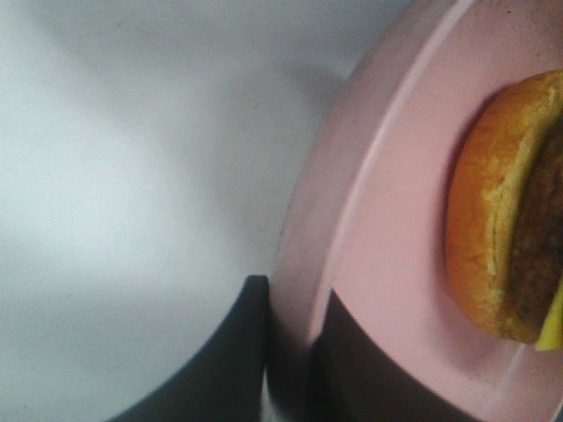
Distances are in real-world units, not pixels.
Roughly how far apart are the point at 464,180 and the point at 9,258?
0.170m

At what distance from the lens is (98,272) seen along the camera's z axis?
0.641ft

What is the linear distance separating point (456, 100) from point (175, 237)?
14.1 cm

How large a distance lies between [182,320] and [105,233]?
0.062 meters

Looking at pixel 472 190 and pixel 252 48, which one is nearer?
pixel 472 190

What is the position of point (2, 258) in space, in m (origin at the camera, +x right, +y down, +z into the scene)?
(-0.109, 0.025, 0.173)

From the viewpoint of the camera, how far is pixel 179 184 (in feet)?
0.688

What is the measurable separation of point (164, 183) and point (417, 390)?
16.0 cm

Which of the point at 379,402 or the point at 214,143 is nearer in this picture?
the point at 379,402

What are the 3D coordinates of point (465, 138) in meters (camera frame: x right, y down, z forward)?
(0.059, -0.018, 0.143)

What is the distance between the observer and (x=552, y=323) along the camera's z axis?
0.121 metres

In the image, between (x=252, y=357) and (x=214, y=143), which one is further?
(x=214, y=143)

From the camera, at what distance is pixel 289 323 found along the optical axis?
3.31 inches

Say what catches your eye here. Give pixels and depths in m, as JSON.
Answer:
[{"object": "burger", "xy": [493, 229], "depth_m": 0.128}, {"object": "plate", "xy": [387, 221], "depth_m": 0.128}]

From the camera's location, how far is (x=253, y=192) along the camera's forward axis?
23.5 centimetres

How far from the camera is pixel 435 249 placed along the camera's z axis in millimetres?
144

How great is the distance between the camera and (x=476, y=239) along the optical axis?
0.131 m

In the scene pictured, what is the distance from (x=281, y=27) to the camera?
228 mm
